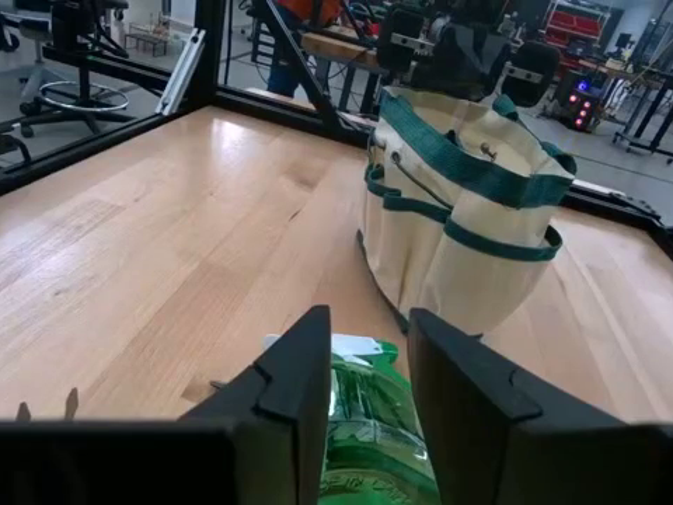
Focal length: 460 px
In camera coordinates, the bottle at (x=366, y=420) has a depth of 8.0 inches.
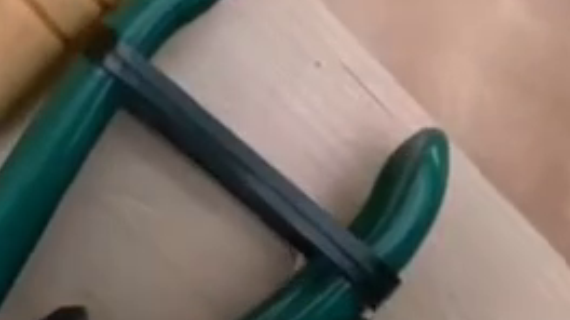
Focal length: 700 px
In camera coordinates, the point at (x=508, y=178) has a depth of 4.5 inches.
